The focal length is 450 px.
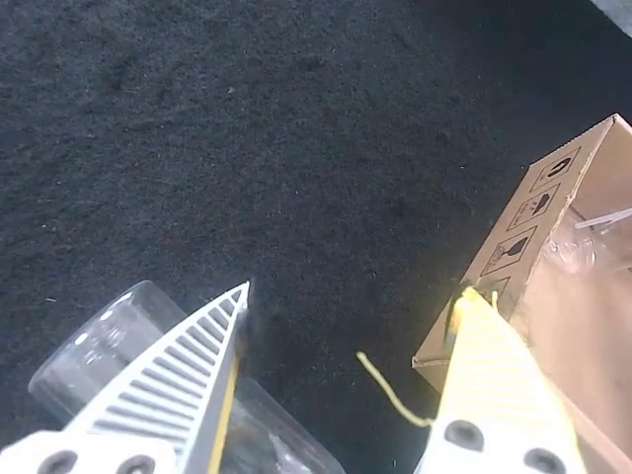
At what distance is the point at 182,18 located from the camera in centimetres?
20.6

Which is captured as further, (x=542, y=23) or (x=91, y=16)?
(x=542, y=23)

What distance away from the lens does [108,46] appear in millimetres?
188

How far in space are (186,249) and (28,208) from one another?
5.4 cm

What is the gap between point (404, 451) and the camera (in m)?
0.17

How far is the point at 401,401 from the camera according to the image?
176 mm

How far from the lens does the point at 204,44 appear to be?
0.21 meters

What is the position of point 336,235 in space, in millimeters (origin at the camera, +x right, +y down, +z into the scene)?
(13, 2, 192)

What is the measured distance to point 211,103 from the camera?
195 millimetres

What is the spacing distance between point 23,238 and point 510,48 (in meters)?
0.29

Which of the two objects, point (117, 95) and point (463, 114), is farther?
point (463, 114)

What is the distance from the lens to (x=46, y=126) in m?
0.17

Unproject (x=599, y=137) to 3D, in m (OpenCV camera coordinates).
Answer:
(0.133, -0.042, 0.203)

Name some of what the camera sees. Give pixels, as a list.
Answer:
- uncapped bottle [110,335]

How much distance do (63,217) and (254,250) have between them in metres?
0.07

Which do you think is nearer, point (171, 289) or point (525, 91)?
point (171, 289)

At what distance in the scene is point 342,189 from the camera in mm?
202

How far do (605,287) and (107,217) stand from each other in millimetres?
250
